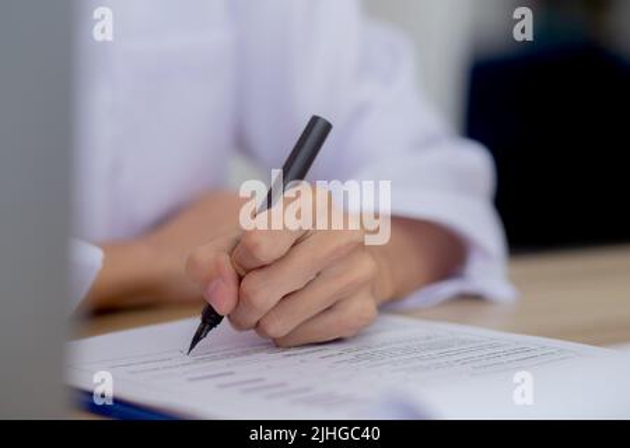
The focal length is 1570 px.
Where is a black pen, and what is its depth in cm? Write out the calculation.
Pixel: (289, 174)
Opposite edges: (188, 353), (322, 118)
Size in the image = √((322 − 188)² + (353 − 118)²) = 271 px
True size ≈ 12.3 cm
Depth = focal length × true size ÷ size in the image = 1570 × 12.3 ÷ 271 = 71.3 cm
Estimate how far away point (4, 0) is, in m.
0.513
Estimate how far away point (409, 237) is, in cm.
89.5
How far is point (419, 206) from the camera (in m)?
0.898
